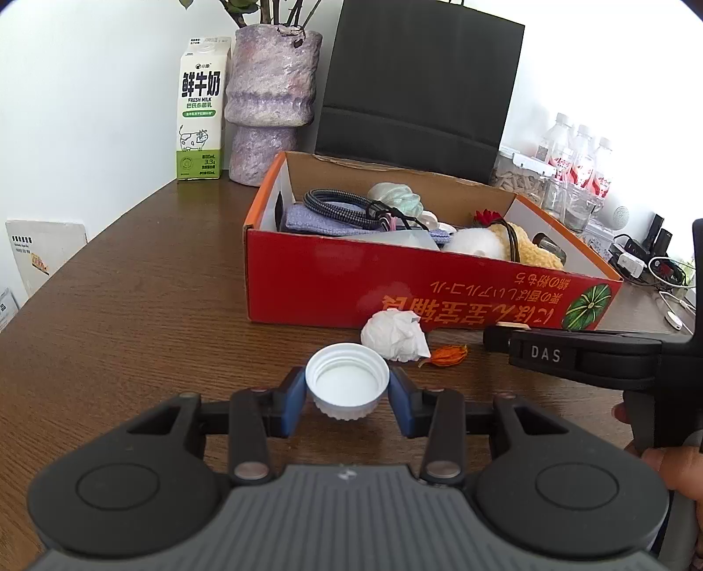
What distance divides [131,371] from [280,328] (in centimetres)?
10.5

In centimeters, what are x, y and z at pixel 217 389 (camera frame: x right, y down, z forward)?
(-7.5, 5.4, 17.1)

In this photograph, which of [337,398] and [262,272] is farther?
[262,272]

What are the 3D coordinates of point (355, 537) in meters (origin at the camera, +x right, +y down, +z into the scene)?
(0.001, 0.038, 0.042)

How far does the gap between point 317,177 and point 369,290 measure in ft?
0.739

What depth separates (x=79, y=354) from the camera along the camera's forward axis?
6.40 inches

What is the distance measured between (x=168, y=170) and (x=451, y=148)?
50.9 centimetres

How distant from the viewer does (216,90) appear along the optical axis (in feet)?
1.255

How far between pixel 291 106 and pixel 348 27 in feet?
0.447

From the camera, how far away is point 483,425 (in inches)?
3.68

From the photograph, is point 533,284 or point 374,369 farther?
point 533,284

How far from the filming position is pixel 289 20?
0.309 m

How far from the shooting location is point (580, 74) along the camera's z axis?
395 mm

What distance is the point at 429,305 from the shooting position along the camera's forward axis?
8.57 inches

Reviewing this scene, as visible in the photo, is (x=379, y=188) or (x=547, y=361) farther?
(x=379, y=188)

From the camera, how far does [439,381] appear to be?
20.2cm

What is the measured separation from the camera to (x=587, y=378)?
0.358 ft

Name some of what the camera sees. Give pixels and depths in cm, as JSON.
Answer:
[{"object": "black paper bag", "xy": [417, 82], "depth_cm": 36.4}, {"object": "crumpled white tissue", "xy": [394, 336], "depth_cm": 19.8}, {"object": "red cardboard box", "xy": [308, 280], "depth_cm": 19.4}, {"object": "small orange dried flower", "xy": [448, 354], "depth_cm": 21.1}, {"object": "white bottle cap", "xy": [346, 383], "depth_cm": 14.6}, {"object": "purple vase", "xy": [270, 100], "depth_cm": 36.9}]
